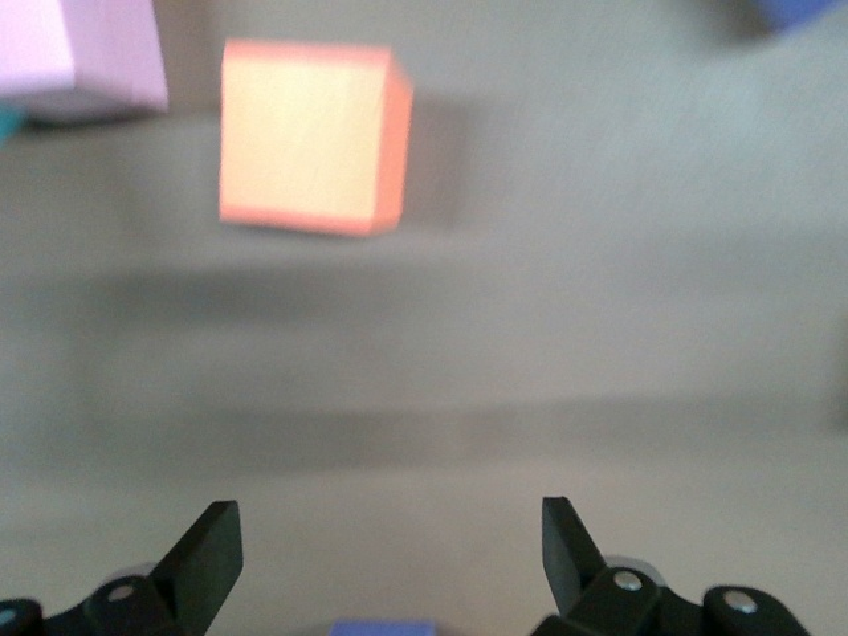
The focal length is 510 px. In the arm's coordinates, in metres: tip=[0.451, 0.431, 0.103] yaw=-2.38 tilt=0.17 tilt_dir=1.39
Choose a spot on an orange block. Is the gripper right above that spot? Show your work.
Orange block: at (316, 115)
Where the gripper would land: (432, 391)
Error right in the image ≈ -0.033 m
Error up in the image ≈ 0.127 m
Image right, in the arm's axes = (cos(yaw), sin(yaw)) = (cos(-2.38), sin(-2.38)) = (-0.724, -0.690)
Image up, in the arm's axes = (-sin(yaw), cos(yaw)) = (0.690, -0.724)
Move = error right × image right + error up × image up = -0.033 × (-0.724, -0.690) + 0.127 × (0.690, -0.724) = (0.112, -0.069) m
Target = tip + move = (0.451, 0.431) + (0.112, -0.069) = (0.563, 0.362) m
Length of the move = √(0.112² + (-0.069)²) = 0.132 m
Lined up (within 0.02 m)? 0.132 ≥ 0.02, so no
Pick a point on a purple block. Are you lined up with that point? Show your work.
Purple block: at (81, 60)
Where the gripper would land: (432, 391)
Error right in the image ≈ -0.124 m
Error up in the image ≈ 0.151 m
Image right, in the arm's axes = (cos(yaw), sin(yaw)) = (cos(-2.38), sin(-2.38)) = (-0.724, -0.690)
Image up, in the arm's axes = (-sin(yaw), cos(yaw)) = (0.690, -0.724)
Move = error right × image right + error up × image up = -0.124 × (-0.724, -0.690) + 0.151 × (0.690, -0.724) = (0.194, -0.024) m
Target = tip + move = (0.451, 0.431) + (0.194, -0.024) = (0.645, 0.407) m
Length of the move = √(0.194² + (-0.024)²) = 0.195 m
Lined up (within 0.02 m)? 0.195 ≥ 0.02, so no
